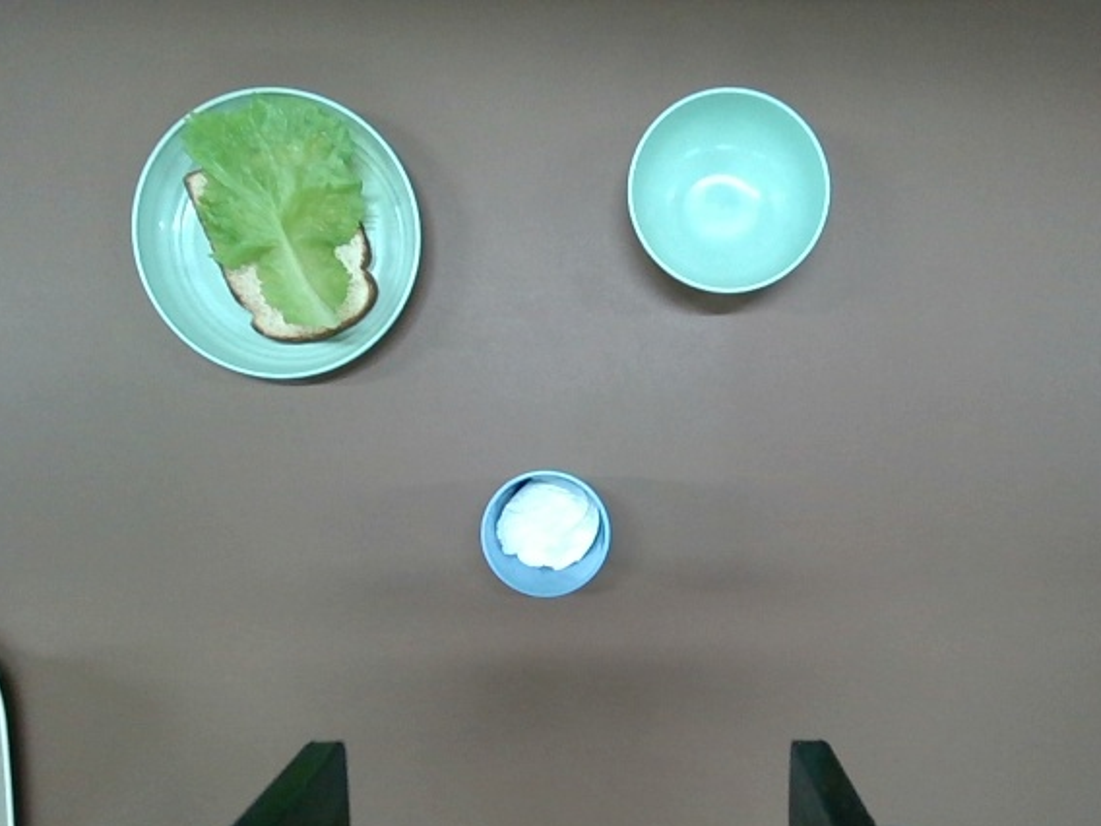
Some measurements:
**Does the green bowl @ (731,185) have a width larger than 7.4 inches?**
no

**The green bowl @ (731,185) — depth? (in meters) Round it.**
approx. 0.54 meters

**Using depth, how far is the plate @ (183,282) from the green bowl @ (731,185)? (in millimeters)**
approx. 398 millimeters

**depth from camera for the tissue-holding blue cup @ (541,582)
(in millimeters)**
approx. 540 millimeters

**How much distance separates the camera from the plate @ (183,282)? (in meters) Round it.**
approx. 0.53 meters

